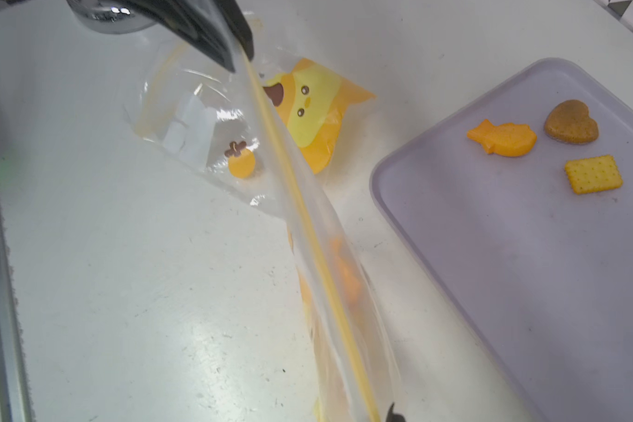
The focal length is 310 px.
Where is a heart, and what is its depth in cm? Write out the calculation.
Location: (571, 127)
Opposite edges: (545, 121), (595, 121)
Apparent size = 595 - 545 = 50 px
Real size ~ 5.4 cm
Depth = focal length * real size / apparent size = 310 * 5.4 / 50 = 33.5 cm
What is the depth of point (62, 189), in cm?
32.3
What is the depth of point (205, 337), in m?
0.268
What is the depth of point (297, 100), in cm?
29.6
